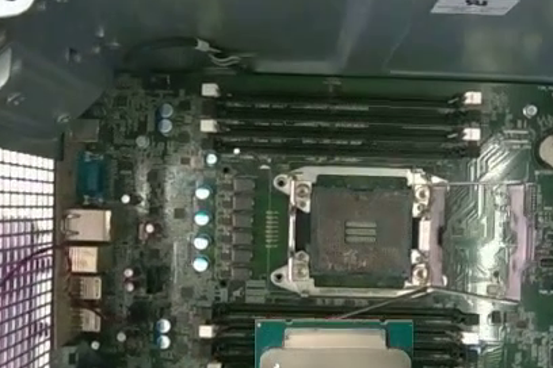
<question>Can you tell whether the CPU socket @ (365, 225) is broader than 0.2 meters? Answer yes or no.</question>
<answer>no</answer>
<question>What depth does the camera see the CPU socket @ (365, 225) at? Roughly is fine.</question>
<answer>0.32 meters</answer>
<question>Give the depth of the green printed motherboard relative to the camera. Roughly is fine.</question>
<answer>0.32 meters</answer>
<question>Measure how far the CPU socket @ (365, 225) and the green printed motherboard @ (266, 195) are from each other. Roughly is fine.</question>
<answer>0.06 meters</answer>
